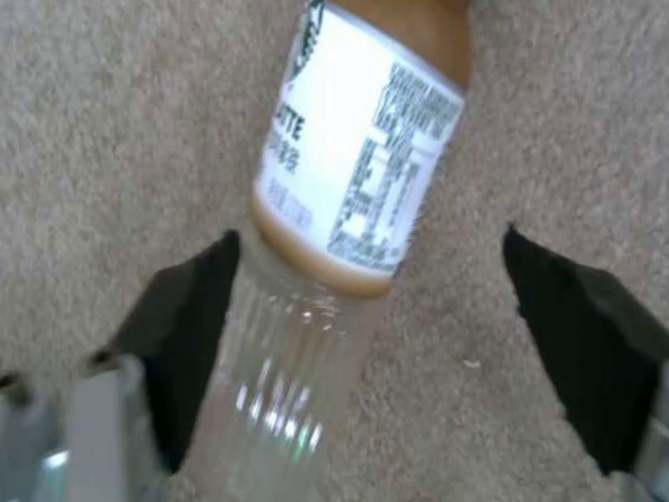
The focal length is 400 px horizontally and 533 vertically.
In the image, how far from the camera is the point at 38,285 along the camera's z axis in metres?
0.201

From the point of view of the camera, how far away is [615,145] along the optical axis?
0.138 meters

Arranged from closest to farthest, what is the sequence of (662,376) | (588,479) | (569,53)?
(662,376) → (569,53) → (588,479)

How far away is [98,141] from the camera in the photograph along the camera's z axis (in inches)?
7.02

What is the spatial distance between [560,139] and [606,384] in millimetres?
77

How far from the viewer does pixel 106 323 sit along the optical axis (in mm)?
197

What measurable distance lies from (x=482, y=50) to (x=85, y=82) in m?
0.164

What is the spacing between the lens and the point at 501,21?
0.138m

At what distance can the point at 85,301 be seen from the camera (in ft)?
0.646

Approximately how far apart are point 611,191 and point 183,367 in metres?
0.146

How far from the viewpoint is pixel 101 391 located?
0.071 metres

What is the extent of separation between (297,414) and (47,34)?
0.545ft

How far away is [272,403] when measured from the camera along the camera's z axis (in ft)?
0.610

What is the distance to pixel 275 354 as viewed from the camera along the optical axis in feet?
0.592

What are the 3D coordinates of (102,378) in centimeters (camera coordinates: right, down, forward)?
(-4.2, 1.7, 7.3)

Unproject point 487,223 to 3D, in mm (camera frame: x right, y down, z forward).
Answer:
(58, -8, 152)

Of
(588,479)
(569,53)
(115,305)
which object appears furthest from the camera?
(115,305)

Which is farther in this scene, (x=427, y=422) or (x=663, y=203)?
(x=427, y=422)

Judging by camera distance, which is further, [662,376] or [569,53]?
[569,53]

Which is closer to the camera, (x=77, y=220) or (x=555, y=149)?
(x=555, y=149)

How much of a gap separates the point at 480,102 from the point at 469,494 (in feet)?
0.411

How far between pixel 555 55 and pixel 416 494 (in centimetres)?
14.6

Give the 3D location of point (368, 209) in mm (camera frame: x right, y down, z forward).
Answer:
(9, -8, 109)
